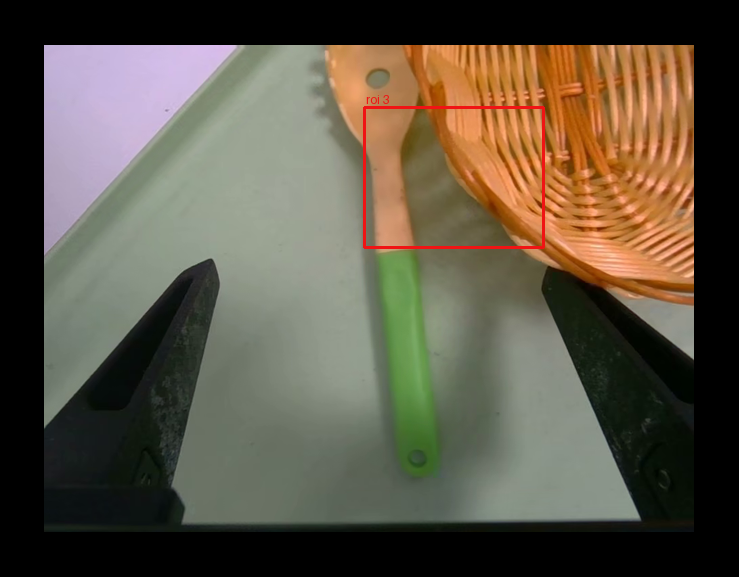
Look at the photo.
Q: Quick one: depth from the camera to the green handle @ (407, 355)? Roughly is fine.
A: About 15cm.
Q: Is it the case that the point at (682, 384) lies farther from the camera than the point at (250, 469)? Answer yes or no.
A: No.
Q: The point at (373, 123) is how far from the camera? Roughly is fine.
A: About 16cm.
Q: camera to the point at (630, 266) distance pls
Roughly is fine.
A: About 11cm.
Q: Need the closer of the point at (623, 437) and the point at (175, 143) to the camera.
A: The point at (623, 437).
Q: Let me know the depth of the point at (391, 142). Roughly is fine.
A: About 16cm.
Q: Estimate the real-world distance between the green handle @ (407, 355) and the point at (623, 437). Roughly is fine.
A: About 7cm.
